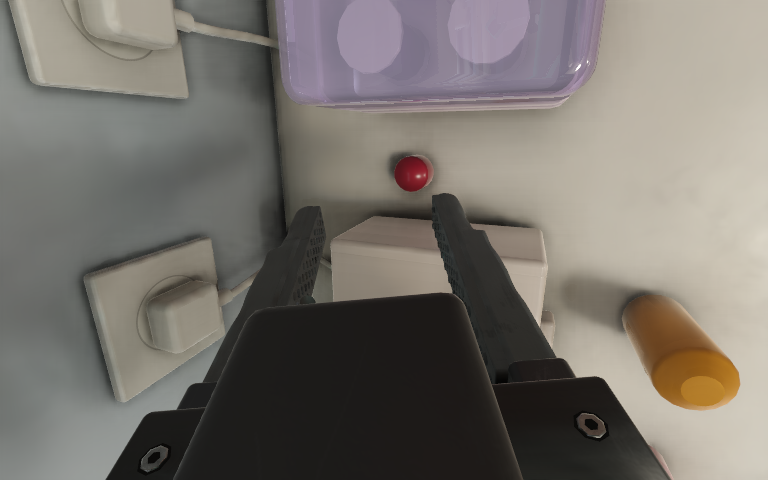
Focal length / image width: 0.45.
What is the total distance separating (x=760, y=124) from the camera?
0.216 m

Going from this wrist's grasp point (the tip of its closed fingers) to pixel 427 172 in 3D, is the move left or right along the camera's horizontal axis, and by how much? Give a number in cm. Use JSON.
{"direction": "right", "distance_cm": 3.6}

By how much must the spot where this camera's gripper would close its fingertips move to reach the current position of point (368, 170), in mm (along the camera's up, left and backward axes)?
(50, 11, -146)

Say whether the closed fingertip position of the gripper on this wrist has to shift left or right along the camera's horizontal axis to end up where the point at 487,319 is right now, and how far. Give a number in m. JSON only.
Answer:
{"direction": "right", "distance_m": 0.029}

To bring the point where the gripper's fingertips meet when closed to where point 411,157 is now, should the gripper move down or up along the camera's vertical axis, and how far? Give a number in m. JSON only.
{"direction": "up", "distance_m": 0.052}

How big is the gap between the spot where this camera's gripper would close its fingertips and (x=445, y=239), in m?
0.045

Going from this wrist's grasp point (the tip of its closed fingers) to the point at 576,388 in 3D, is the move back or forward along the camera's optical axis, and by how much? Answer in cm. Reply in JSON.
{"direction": "back", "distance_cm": 10.9}

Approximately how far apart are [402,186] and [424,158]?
0.094 ft

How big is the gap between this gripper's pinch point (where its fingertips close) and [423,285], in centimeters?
8.0

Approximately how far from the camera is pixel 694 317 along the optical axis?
0.840 ft

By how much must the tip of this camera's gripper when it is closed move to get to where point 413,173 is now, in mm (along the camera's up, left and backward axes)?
(39, -25, -103)

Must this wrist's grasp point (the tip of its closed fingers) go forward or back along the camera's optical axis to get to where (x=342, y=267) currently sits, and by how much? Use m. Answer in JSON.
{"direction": "forward", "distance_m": 0.081}

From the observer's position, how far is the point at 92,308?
200 mm

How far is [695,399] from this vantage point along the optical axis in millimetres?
193

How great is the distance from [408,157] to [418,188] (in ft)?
0.082

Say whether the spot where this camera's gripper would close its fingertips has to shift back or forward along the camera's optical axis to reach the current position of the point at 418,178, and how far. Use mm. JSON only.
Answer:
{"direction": "forward", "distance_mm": 104}

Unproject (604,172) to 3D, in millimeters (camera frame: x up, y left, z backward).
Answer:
(47, -155, -251)

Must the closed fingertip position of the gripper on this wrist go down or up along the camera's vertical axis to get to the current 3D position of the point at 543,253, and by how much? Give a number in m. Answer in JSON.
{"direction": "down", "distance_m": 0.019}

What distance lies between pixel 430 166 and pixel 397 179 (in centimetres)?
2.9

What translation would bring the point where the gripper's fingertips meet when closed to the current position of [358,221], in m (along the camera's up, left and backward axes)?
(0.006, 0.021, -0.163)
